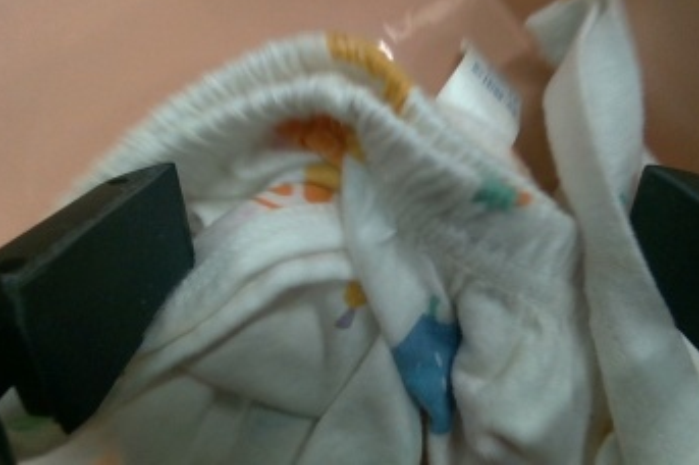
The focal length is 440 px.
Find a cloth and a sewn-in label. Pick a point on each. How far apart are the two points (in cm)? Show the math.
Cloth: at (412, 317), depth ≈ 9.2 cm
Sewn-in label: at (475, 92), depth ≈ 9.5 cm
Difference in the image plane ≈ 4.9 cm
Depth difference = 9.5 - 9.2 = 0.3 cm
Distance = √(difference in the image plane² + depth difference²) = √(4.9² + 0.3²) = 4.9 cm
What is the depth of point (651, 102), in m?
0.101
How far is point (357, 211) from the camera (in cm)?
8.7
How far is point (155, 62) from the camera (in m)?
0.110
